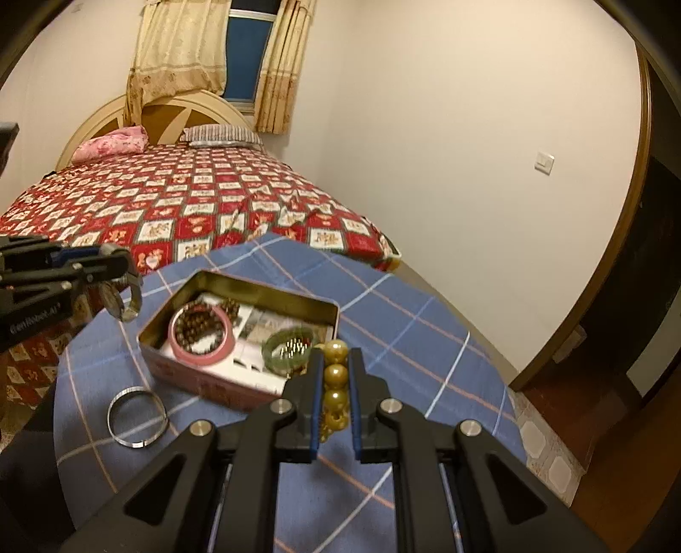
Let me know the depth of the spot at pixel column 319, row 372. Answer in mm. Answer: 98 mm
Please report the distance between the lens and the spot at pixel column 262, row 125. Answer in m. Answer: 1.872 m
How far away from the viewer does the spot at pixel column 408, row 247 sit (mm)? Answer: 1669 mm
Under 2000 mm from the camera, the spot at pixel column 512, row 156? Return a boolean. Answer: true
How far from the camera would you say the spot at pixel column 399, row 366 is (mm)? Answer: 322 mm
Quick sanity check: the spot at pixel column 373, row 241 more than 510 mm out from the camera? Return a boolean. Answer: true
